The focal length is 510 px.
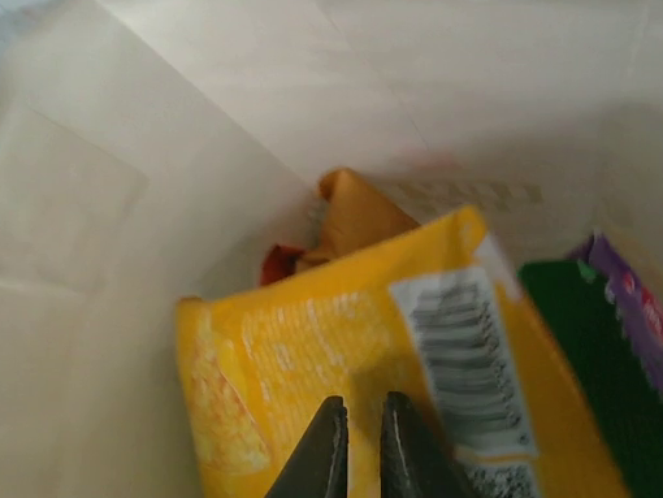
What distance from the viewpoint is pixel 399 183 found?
190 mm

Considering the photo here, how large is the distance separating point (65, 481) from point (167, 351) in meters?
0.05

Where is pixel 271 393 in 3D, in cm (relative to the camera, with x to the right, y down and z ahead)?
(-1.5, 3.7, 13.2)

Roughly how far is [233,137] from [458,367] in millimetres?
103

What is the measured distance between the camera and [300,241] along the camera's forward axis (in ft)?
0.72

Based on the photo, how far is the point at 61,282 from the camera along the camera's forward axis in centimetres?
13.9

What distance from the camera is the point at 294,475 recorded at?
65 millimetres

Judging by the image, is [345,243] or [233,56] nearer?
[233,56]

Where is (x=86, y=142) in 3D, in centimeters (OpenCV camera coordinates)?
(-6.3, -2.7, 13.2)

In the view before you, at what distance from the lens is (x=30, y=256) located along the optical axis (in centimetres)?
13.0

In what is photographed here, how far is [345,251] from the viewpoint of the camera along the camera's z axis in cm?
19.9

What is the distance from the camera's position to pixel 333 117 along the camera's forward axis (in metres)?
0.15

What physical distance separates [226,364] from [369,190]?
0.291 ft

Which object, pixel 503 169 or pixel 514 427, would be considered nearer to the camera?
pixel 514 427

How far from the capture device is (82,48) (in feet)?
0.38

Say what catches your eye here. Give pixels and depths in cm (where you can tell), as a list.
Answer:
- paper bag [129,249]: 15.6 cm
- yellow packet [324,366]: 12.4 cm
- orange packet [356,216]: 19.7 cm
- green packet [599,414]

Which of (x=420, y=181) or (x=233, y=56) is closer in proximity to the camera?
(x=233, y=56)
